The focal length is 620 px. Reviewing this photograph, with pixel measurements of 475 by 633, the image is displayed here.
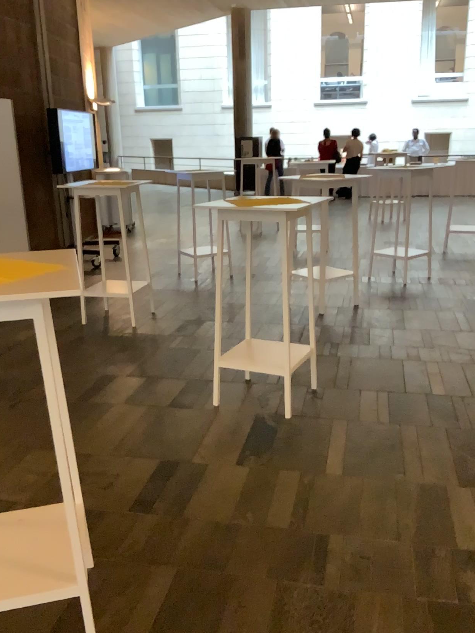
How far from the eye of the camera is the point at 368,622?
1.99 meters

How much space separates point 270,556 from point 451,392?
6.36 ft

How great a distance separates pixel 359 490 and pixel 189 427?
1048 mm

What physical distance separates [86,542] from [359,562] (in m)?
1.02

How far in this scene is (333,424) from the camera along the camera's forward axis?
3.38 meters

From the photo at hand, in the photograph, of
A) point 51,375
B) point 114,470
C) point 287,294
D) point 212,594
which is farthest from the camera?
point 287,294

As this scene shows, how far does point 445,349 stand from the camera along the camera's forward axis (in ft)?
14.9

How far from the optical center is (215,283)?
3382mm

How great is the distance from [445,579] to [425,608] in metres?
0.18

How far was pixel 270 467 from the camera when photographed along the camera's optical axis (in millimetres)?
2945

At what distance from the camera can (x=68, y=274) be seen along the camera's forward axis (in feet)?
5.44

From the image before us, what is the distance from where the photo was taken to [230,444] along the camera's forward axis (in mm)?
3183

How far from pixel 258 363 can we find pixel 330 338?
5.27 ft

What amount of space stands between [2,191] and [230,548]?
98.8 inches

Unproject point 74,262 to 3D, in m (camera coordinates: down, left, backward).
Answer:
(-0.15, 0.46, -1.74)

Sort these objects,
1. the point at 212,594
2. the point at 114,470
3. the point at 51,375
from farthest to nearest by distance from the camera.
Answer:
1. the point at 114,470
2. the point at 212,594
3. the point at 51,375

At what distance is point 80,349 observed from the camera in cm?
461

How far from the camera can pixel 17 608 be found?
78.5 inches

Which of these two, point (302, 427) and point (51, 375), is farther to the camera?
point (302, 427)

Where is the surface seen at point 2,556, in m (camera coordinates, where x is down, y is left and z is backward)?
(0.76, 0.74, -1.93)

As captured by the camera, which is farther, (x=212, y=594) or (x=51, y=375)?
(x=212, y=594)

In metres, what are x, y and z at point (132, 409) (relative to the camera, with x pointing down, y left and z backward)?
(0.55, 0.62, -3.61)
